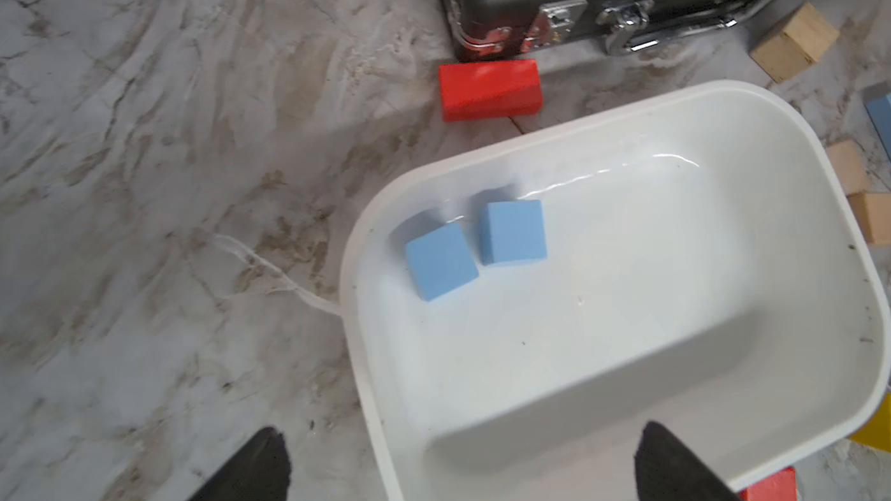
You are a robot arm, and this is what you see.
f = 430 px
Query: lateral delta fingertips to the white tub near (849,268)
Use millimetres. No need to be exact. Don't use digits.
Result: right: one hundred ninety-three millimetres
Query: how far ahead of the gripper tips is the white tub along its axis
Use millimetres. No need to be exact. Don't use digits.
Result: one hundred thirteen millimetres
